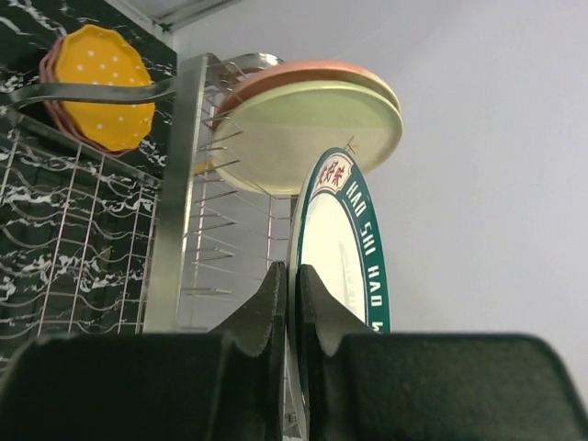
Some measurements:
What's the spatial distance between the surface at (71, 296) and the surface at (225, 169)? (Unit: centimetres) Around 36.7 centimetres.
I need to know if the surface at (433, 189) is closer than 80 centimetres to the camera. Yes.
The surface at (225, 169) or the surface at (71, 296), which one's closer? The surface at (225, 169).
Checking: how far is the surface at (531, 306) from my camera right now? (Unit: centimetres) Around 49.4 centimetres.
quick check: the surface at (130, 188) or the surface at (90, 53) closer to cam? The surface at (90, 53).
